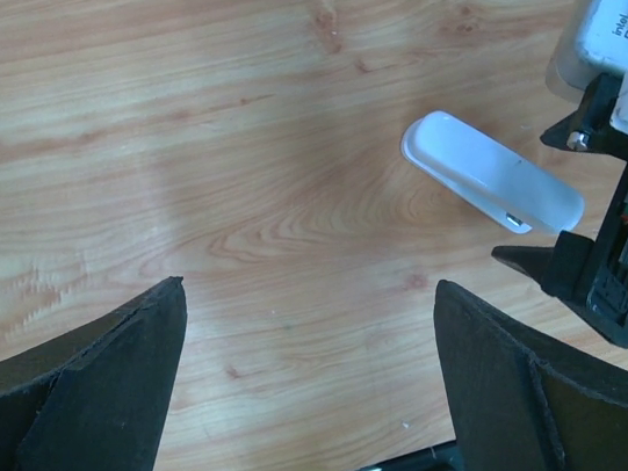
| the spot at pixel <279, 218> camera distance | 31.4 cm. |
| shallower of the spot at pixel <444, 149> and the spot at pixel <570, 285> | The spot at pixel <570, 285>. |
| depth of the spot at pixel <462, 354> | 12.1 cm. |
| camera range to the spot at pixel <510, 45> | 32.6 cm. |
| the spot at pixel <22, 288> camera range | 29.4 cm. |
